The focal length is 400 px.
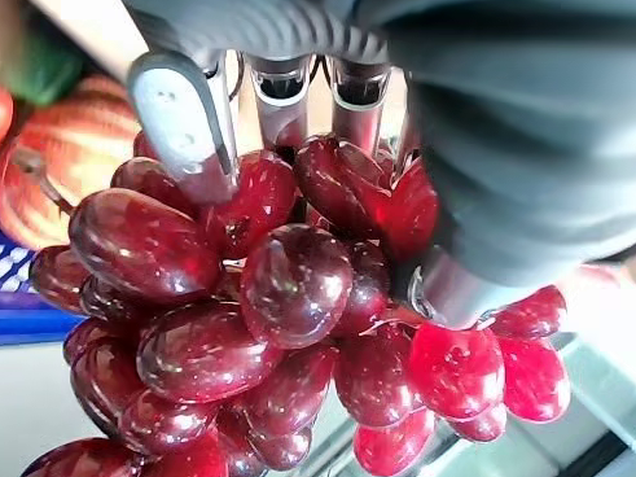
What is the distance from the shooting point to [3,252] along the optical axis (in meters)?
0.416

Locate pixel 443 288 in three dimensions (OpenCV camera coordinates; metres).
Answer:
(0.025, 0.010, 0.080)

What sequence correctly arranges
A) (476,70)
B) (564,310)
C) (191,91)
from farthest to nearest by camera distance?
(564,310), (191,91), (476,70)

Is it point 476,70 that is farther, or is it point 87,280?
point 87,280

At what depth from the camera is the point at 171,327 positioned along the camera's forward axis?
0.094 metres

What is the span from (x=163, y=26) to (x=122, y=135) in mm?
368

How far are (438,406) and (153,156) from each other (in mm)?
107

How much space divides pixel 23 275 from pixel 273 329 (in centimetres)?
44.1

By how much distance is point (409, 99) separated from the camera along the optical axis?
0.065 m

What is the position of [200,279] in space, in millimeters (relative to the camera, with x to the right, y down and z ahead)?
(-29, 10, 98)

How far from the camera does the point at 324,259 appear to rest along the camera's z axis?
0.279 ft

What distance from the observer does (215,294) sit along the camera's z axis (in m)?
0.100

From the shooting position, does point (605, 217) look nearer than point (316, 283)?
Yes

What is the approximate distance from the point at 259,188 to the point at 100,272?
0.144 feet

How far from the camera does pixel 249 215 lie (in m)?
0.105

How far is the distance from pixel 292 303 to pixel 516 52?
0.058 m

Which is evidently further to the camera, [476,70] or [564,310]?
[564,310]

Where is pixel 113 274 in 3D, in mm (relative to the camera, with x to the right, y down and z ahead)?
(-48, 8, 94)

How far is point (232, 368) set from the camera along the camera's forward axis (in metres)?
0.094

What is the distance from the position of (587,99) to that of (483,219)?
21 mm

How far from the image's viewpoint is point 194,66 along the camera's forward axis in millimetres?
81

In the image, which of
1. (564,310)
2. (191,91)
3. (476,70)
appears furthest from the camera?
(564,310)

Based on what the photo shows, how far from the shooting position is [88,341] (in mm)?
108
